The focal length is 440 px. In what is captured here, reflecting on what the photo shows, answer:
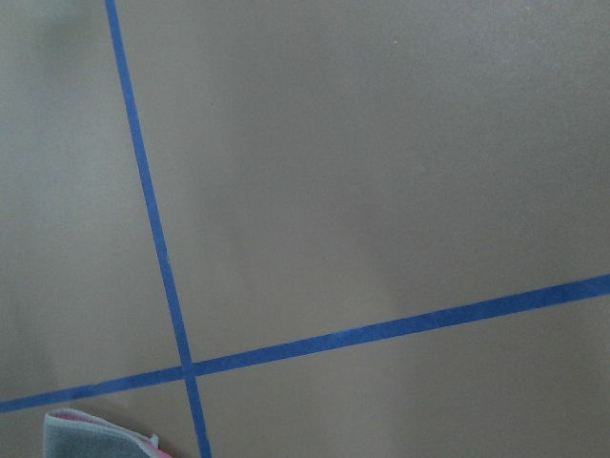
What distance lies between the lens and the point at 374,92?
283 millimetres

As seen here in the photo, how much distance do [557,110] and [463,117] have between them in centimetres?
4.9

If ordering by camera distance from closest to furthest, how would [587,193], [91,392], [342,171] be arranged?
[587,193] < [342,171] < [91,392]

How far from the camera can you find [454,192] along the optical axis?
0.26 metres

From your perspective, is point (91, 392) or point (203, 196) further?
point (91, 392)

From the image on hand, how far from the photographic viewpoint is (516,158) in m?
0.25

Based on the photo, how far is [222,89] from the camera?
12.90 inches

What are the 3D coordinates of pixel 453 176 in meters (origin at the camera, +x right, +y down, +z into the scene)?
(0.088, -0.031, 0.263)

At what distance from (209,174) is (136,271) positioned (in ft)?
0.33

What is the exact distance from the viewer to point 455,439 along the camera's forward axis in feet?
0.85

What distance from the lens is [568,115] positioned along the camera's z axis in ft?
0.79

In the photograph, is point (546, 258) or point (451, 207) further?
point (451, 207)

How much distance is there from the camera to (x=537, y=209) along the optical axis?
9.64 inches

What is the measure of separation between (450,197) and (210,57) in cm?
20.6

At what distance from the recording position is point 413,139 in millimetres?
273

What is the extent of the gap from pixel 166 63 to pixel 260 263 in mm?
179

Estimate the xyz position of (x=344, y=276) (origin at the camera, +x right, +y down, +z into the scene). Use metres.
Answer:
(0.026, 0.032, 0.287)

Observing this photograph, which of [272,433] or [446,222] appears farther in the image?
[272,433]

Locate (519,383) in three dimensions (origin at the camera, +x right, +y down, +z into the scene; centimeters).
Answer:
(12.0, 8.7, 24.6)

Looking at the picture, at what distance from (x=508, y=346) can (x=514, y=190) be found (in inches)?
3.49

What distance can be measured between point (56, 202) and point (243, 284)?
0.667 feet

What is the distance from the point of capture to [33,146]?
406 mm

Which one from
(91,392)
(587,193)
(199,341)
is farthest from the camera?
(91,392)
